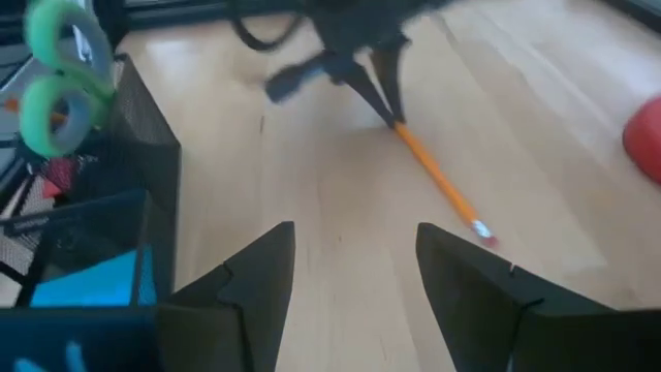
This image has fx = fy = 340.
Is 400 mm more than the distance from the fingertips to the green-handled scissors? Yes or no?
yes
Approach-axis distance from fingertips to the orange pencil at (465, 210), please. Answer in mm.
132
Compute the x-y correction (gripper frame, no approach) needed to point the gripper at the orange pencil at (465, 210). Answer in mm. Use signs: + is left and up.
-91, -48
